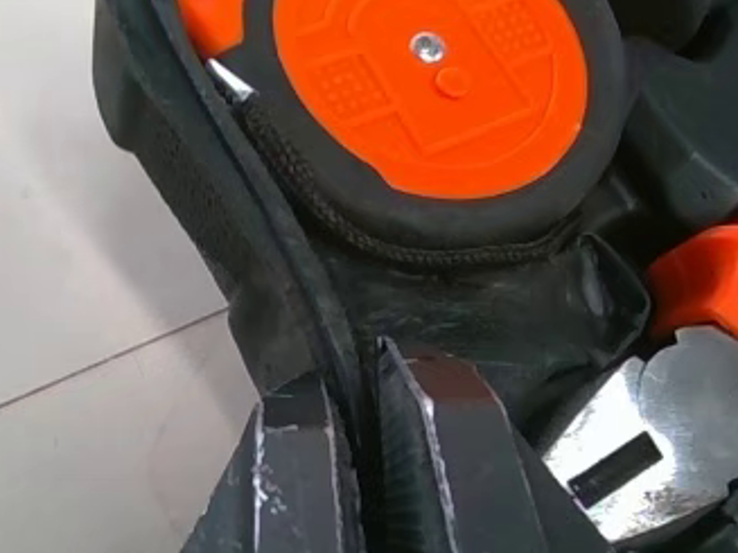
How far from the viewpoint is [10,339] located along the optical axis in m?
0.15

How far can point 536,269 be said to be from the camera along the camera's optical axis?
5.08 inches

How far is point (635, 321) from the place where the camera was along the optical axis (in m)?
0.13

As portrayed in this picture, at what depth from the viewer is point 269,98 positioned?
0.377ft

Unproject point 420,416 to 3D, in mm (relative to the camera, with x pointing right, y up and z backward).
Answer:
(4, -12, -77)

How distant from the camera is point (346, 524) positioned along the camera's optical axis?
67 mm

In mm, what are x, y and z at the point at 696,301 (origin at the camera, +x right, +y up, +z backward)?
(47, -4, -134)

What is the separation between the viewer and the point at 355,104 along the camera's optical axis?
118 millimetres

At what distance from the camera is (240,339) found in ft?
0.40

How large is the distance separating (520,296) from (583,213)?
0.02 metres

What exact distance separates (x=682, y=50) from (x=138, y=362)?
105mm

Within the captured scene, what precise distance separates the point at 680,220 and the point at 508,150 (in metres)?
0.04

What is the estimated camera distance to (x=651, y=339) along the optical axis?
13.4 centimetres

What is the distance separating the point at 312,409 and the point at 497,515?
0.02 m

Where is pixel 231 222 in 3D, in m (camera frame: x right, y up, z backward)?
(-0.017, 0.007, -0.111)

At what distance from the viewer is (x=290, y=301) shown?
10.4cm

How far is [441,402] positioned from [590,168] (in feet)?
0.19

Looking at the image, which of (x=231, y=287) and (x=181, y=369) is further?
(x=181, y=369)

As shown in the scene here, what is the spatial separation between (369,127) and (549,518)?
0.06 metres
